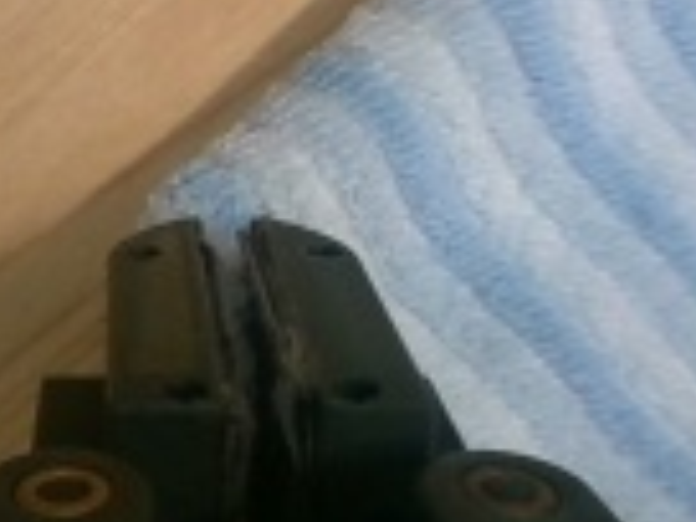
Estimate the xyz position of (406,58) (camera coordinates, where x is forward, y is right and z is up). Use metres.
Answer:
(0.125, 0.006, 0.022)

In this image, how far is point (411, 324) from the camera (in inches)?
4.46

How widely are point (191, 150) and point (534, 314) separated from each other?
3.9cm

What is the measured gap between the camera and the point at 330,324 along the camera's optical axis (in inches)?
3.56

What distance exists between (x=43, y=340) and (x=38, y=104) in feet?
0.086

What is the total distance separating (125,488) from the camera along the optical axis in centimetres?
7.2

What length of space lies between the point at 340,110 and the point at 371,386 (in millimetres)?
41

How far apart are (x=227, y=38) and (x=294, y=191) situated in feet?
0.090

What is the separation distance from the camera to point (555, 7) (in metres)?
0.134

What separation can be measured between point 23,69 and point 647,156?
69 mm

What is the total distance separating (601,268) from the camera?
0.407ft

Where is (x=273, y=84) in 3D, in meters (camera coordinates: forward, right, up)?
(0.126, -0.009, 0.020)

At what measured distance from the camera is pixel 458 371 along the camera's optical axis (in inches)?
4.48

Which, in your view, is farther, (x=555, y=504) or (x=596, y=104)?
(x=596, y=104)

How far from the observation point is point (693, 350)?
0.411 ft

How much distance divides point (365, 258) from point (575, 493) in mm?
40

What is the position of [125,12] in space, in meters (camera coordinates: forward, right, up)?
(0.125, -0.025, 0.028)

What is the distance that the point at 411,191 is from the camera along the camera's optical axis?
0.116 m

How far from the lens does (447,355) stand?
114 millimetres
